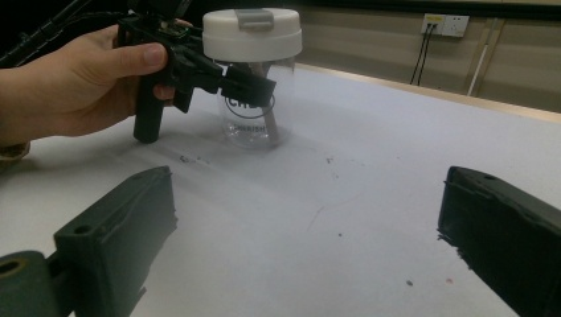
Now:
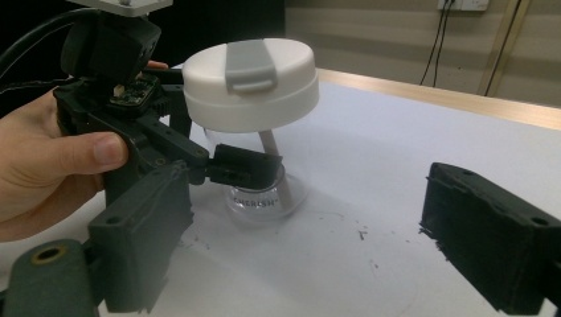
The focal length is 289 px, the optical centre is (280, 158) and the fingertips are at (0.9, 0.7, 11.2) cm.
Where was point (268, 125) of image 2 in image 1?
[265, 56]
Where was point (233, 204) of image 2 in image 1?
[231, 135]
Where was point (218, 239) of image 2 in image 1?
[217, 158]
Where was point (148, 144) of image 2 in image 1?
[183, 54]
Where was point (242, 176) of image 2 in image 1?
[246, 88]
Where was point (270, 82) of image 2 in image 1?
[269, 23]
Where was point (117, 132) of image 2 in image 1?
[161, 43]
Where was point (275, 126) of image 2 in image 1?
[270, 60]
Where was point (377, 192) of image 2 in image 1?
[345, 138]
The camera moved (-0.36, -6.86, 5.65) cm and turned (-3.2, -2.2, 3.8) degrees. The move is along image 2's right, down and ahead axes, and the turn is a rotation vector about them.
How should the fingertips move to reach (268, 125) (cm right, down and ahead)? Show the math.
In image 1: (265, 56)
Lens distortion: small
With the camera's turn undone = (265, 56) rotated by (3.2, 2.2, -3.8) degrees = (269, 39)
Parallax in y = 39 - 125 = -86 px
Pixels from centre = 39 - 158 = -119 px
Depth = (focal length * move down - pixels from centre * move ahead) / parallax = (289 * (-6.86) - (-119) * 5.65) / (-86) = (-1982.54 - (-672.35)) / (-86) = -1310.19 / (-86) = 15.2 cm
Right of the camera = (x - centre x) * depth / focal length = (268 - 280) * 15.2 / 289 = -0.6 cm
Down from the camera = (y - centre y) * depth / focal length = (125 - 158) * 15.2 / 289 = -1.7 cm
From the fingertips = (right, down, depth) - fingertips = (-0.6, -1.7, 15.2) - (0.9, 0.7, 11.2) = (-1.5, -2.4, 4.0) cm
If I closed now, would that point be between the fingertips? no
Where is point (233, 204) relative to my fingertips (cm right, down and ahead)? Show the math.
In image 1: (231, 135)
Lens distortion: small
With the camera's turn undone = (231, 135) rotated by (3.2, 2.2, -3.8) degrees = (240, 122)
Parallax in y = 122 - 204 = -82 px
Pixels from centre = 122 - 158 = -36 px
Depth = (focal length * move down - pixels from centre * move ahead) / parallax = (289 * (-6.86) - (-36) * 5.65) / (-82) = (-1982.54 - (-203.4)) / (-82) = -1779.14 / (-82) = 21.7 cm
Right of the camera = (x - centre x) * depth / focal length = (233 - 280) * 21.7 / 289 = -3.5 cm
Down from the camera = (y - centre y) * depth / focal length = (204 - 158) * 21.7 / 289 = 3.5 cm
From the fingertips = (right, down, depth) - fingertips = (-3.5, 3.5, 21.7) - (0.9, 0.7, 11.2) = (-4.4, 2.8, 10.5) cm
If I closed now, would that point be between the fingertips? no
